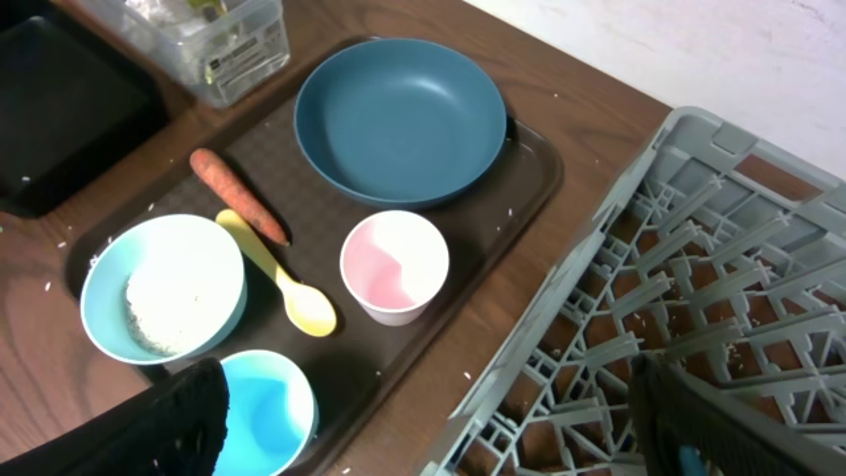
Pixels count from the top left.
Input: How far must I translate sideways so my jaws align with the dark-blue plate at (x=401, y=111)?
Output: left by 2.2 cm
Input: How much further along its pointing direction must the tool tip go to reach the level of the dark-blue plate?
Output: ~40.5 cm
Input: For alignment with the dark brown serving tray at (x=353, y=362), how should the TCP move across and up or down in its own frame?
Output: left by 5.5 cm and down by 16.9 cm
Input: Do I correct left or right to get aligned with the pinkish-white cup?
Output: left
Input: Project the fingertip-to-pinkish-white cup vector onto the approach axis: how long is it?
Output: ~24.0 cm
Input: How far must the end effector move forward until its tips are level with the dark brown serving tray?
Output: ~20.4 cm
